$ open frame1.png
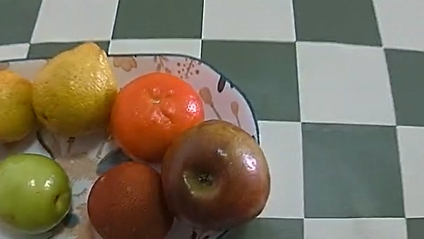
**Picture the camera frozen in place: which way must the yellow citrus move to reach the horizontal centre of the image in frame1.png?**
right

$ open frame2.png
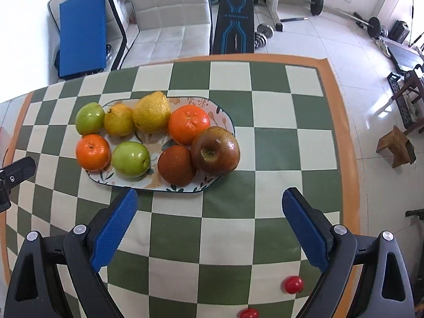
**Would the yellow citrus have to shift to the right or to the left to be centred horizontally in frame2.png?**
right

